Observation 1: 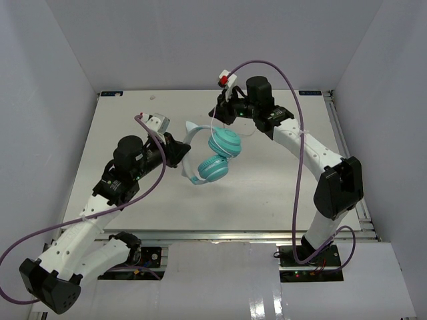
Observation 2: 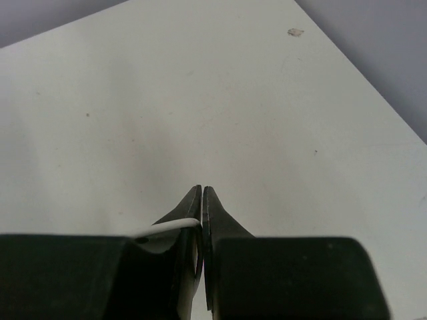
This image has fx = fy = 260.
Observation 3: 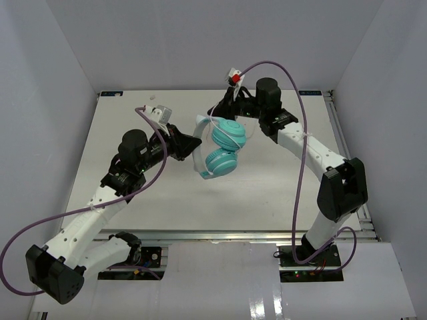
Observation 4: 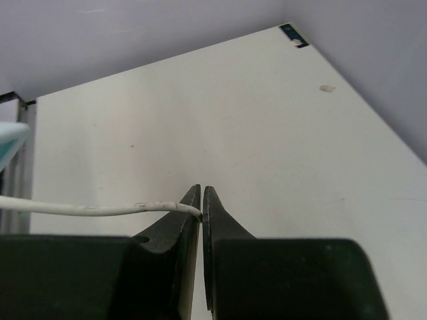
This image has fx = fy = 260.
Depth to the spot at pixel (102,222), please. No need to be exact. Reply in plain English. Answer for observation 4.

The spot at pixel (102,222) sits about 457 millimeters away.

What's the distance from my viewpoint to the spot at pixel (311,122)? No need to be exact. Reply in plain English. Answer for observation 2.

Looks like 451 millimeters.

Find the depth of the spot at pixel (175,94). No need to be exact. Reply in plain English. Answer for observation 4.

That's 611 millimeters.

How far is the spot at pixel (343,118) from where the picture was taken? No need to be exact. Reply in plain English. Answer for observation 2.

The spot at pixel (343,118) sits about 451 millimeters away.

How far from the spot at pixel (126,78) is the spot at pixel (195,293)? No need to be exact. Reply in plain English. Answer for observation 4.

About 683 millimeters apart.

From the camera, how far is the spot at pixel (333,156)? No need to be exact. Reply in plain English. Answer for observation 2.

Maybe 426 millimeters.

